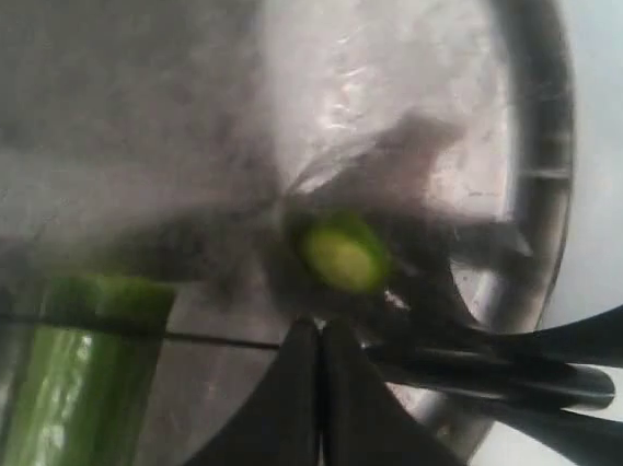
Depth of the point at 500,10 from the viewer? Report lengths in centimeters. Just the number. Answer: 19.1
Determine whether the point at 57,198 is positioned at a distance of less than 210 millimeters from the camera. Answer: Yep.
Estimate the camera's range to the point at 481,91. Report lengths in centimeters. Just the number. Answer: 18.9
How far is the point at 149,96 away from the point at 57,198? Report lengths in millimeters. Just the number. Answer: 36
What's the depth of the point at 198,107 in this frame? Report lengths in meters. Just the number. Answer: 0.152
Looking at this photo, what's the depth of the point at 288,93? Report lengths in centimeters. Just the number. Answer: 16.2
